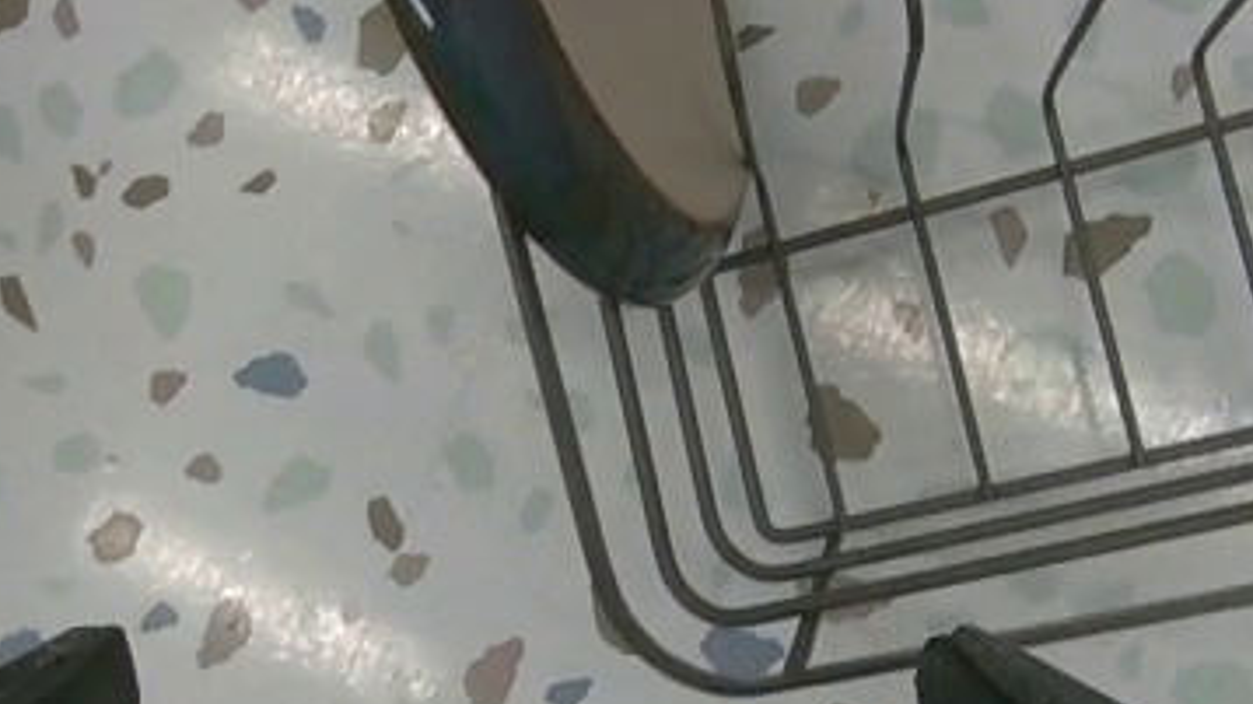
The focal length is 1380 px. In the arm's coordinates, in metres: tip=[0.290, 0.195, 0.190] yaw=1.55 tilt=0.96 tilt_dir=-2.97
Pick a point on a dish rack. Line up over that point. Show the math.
Dish rack: at (1170, 1)
Spot straight below the gripper: (723, 616)
Gap right in the image ≈ 0.099 m
Gap up in the image ≈ 0.134 m
Image right, in the arm's axes = (cos(yaw), sin(yaw)) = (cos(1.55), sin(1.55)) = (0.021, 1.000)
Image up, in the arm's axes = (-sin(yaw), cos(yaw)) = (-1.000, 0.021)
Move = gap right * image right + gap up * image up = 0.099 * (0.021, 1.000) + 0.134 * (-1.000, 0.021) = (-0.132, 0.102) m
Goal = tip + move = (0.290, 0.195) + (-0.132, 0.102) = (0.158, 0.297) m
Distance to move = sqrt((-0.132)^2 + 0.102^2) = 0.167 m
Lined up to begin with (within 0.02 m)? 0.167 >= 0.02, so no
